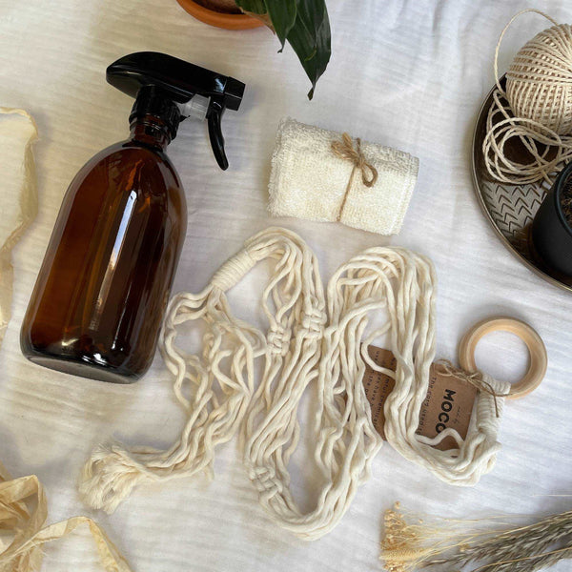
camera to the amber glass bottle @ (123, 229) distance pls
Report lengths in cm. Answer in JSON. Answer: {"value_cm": 56.3}
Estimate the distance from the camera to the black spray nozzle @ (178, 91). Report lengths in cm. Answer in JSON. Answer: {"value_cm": 58.1}
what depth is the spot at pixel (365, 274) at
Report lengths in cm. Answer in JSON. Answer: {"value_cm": 62.2}
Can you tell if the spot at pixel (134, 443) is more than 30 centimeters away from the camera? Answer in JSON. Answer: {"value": true}
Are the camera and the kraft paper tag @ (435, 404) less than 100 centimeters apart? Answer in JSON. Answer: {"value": true}
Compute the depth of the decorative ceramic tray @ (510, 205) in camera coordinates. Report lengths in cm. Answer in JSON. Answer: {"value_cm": 62.7}
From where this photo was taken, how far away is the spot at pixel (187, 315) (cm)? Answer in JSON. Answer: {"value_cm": 60.7}
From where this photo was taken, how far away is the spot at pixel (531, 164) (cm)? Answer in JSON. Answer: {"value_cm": 62.7}
